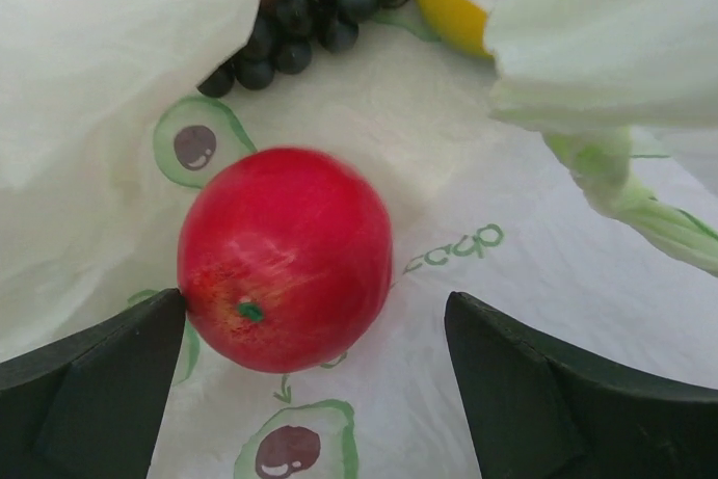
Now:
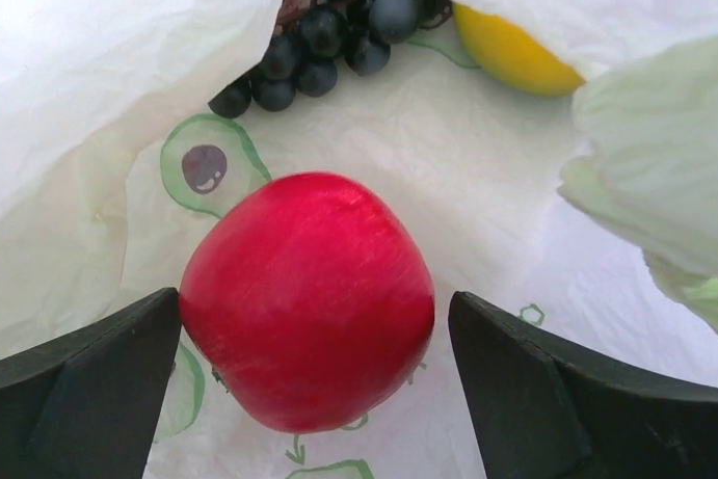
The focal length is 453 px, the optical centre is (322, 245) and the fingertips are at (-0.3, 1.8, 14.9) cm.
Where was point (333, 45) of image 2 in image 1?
[304, 25]
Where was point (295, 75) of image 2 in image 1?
[272, 54]
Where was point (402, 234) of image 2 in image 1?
[376, 200]
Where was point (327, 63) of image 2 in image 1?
[302, 43]
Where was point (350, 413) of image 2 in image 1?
[331, 354]
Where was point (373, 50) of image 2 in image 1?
[343, 29]
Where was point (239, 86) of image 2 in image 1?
[224, 67]
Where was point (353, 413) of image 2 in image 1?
[334, 353]
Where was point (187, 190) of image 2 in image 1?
[179, 168]
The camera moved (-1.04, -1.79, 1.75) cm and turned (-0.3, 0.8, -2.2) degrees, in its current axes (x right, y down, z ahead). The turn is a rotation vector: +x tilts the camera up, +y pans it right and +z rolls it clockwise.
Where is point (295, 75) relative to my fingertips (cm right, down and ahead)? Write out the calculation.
In image 1: (272, 54)
Lens distortion: small
Without the rotation = (272, 54) rotated by (0.3, -0.8, 2.2) degrees = (273, 49)
Disparity in y = 49 - 75 = -26 px
Pixels from centre = 49 - 245 = -196 px
Depth = (focal length * move down - pixels from centre * move ahead) / disparity = (453 * (-1.79) - (-196) * 1.75) / (-26) = (-810.87 - (-343)) / (-26) = -467.87 / (-26) = 18.0 cm
Right of the camera = (x - centre x) * depth / focal length = (295 - 322) * 18.0 / 453 = -1.1 cm
Down from the camera = (y - centre y) * depth / focal length = (75 - 245) * 18.0 / 453 = -6.8 cm
Offset = (right, down, depth) - fingertips = (-1.1, -6.8, 18.0) - (-0.3, 1.8, 14.9) = (-0.8, -8.6, 3.1) cm
Between the fingers? no
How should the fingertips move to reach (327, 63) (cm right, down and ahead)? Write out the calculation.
In image 1: (302, 43)
Lens distortion: small
Without the rotation = (302, 43) rotated by (0.3, -0.8, 2.2) degrees = (303, 39)
Disparity in x = 303 - 327 = -24 px
Pixels from centre = 303 - 322 = -19 px
Depth = (focal length * move right - pixels from centre * move ahead) / disparity = (453 * (-1.04) - (-19) * 1.75) / (-24) = (-471.12 - (-33.25)) / (-24) = -437.87 / (-24) = 18.2 cm
Right of the camera = (x - centre x) * depth / focal length = (327 - 322) * 18.2 / 453 = 0.2 cm
Down from the camera = (y - centre y) * depth / focal length = (63 - 245) * 18.2 / 453 = -7.3 cm
Offset = (right, down, depth) - fingertips = (0.2, -7.3, 18.2) - (-0.3, 1.8, 14.9) = (0.5, -9.1, 3.3) cm
Between the fingers? no
